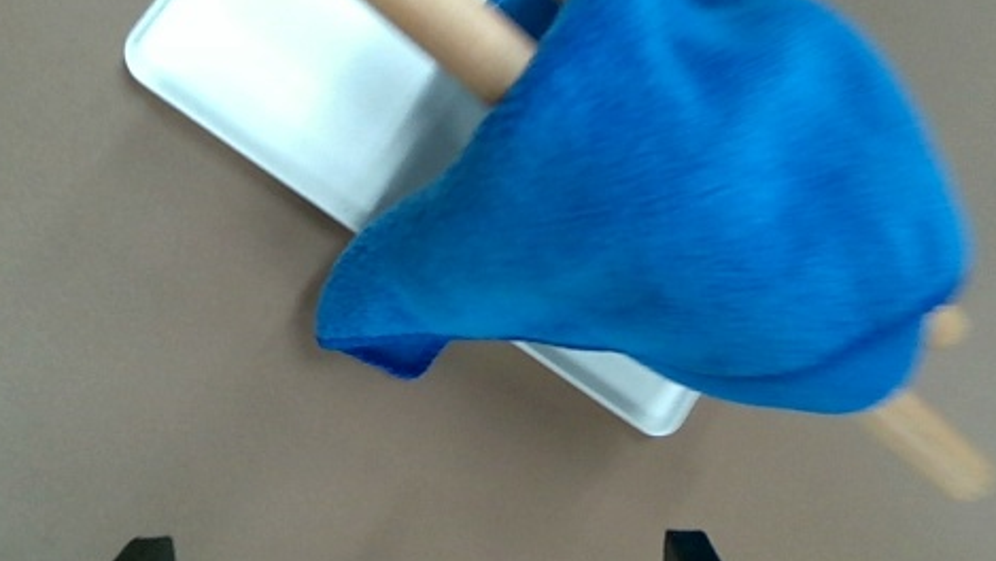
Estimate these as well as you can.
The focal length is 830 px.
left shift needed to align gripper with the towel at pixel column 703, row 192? no
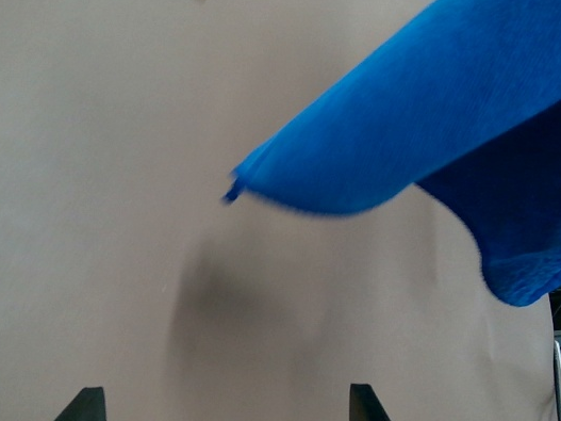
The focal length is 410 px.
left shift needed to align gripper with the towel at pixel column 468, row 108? no
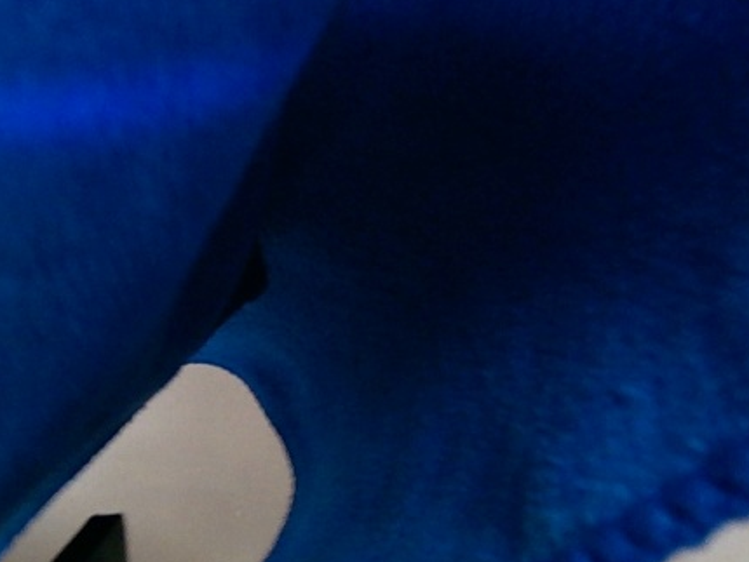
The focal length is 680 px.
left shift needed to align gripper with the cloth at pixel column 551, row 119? no
